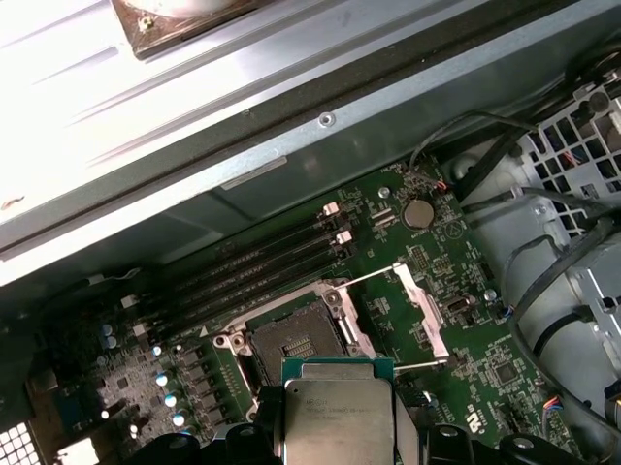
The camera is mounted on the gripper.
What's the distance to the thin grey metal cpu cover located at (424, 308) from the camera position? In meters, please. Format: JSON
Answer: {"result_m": 0.249}
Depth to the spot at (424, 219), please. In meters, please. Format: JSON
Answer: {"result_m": 0.263}
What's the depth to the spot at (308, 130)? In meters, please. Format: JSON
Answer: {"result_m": 0.121}
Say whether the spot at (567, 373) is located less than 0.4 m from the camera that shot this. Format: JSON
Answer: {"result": true}
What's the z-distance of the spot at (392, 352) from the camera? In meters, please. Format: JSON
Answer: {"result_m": 0.261}
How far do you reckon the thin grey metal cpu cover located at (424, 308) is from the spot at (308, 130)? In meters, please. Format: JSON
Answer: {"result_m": 0.168}
